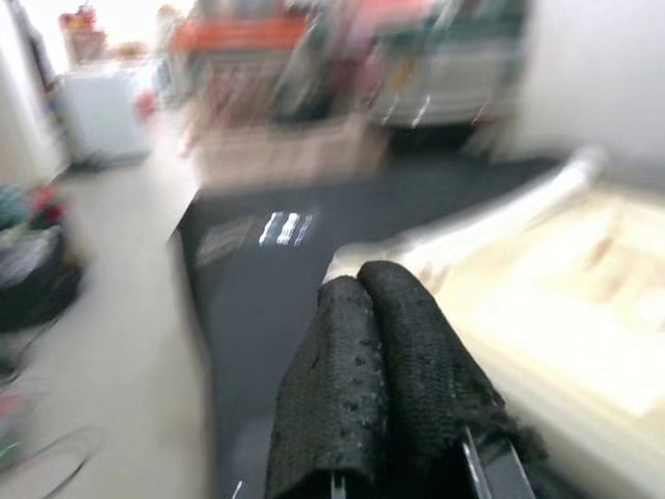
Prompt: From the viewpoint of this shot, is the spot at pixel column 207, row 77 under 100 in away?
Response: Yes.

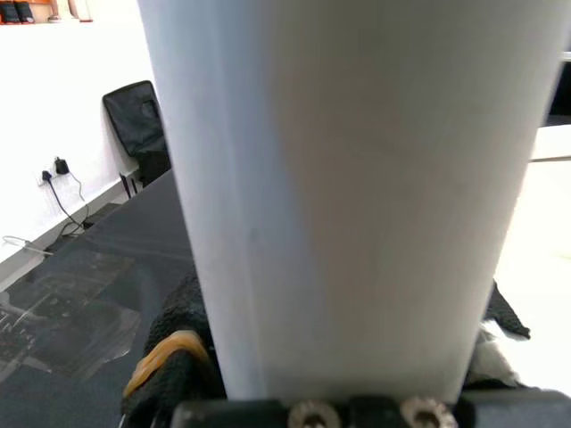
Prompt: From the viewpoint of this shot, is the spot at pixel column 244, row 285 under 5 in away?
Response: Yes.

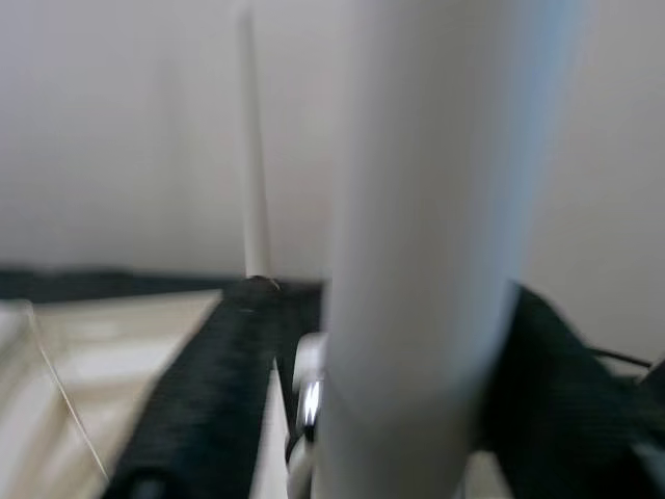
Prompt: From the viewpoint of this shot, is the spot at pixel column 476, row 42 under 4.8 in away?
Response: Yes.

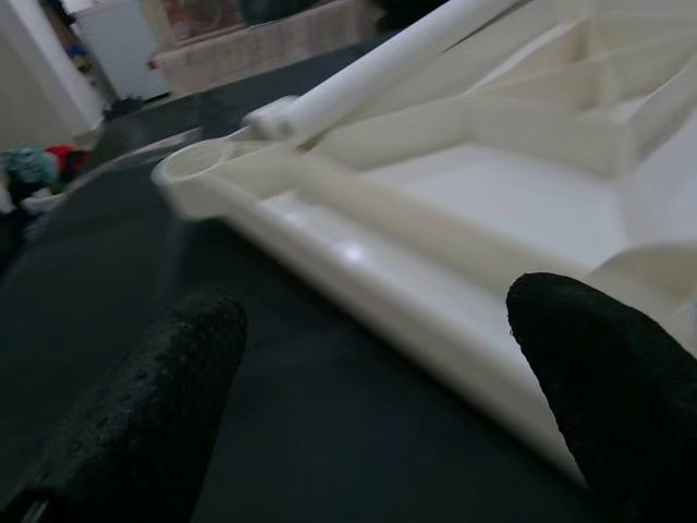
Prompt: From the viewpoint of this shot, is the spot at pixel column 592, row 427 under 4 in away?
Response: Yes.

